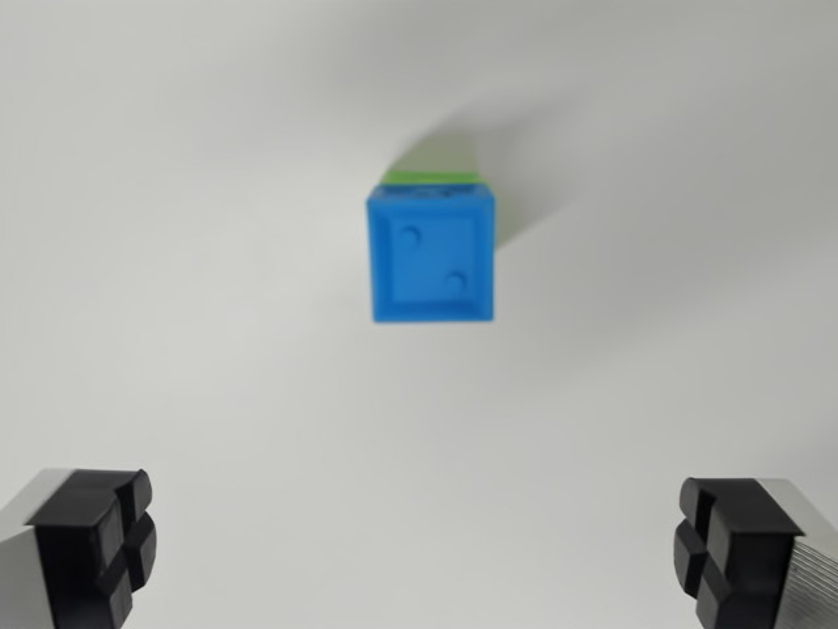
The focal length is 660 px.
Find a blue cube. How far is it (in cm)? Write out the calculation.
Pixel: (432, 232)
Endpoints: (371, 253), (493, 251)
Size in the image = √((493 - 371)² + (253 - 251)²) = 122 px
Actual size ≈ 5.1 cm
Depth = focal length × actual size / size in the image = 660 × 5.1 / 122 = 27.6 cm
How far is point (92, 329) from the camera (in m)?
0.404
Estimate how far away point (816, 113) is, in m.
0.362
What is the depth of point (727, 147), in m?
0.368
